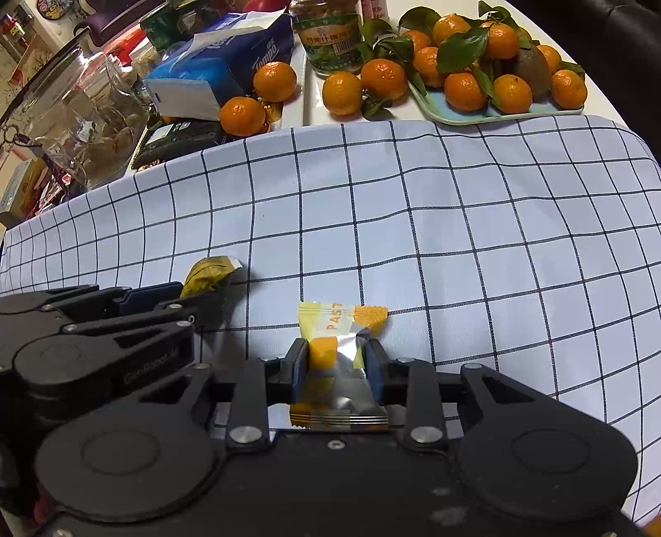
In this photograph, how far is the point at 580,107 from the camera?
0.206 m

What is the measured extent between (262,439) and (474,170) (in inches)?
9.32

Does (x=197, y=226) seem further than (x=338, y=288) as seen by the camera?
Yes

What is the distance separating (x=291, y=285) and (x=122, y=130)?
0.327 meters

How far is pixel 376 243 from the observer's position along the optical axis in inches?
8.52

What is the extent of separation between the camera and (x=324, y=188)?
242 millimetres

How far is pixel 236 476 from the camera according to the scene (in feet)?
0.144

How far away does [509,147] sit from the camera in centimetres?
22.4

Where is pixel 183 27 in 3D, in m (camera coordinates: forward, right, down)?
(0.304, -0.230, -0.360)

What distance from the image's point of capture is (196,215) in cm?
25.8

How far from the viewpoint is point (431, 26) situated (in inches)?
9.34

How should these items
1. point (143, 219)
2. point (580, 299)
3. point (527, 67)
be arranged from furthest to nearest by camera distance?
1. point (143, 219)
2. point (527, 67)
3. point (580, 299)

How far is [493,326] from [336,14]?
0.307 metres

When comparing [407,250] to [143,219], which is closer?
[407,250]

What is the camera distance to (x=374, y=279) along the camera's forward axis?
20.7 centimetres

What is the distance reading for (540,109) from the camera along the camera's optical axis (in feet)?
0.738

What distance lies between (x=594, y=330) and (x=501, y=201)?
4.74 inches

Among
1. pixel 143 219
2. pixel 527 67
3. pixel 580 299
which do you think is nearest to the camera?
pixel 580 299

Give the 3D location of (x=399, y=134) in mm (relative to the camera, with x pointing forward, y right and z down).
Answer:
(240, 52, -116)

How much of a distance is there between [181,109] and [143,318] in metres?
0.260

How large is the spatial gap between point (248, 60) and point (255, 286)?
231 mm

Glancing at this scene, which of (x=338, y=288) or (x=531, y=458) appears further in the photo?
(x=338, y=288)

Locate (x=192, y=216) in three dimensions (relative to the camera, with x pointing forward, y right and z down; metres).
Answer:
(0.258, -0.134, -0.050)
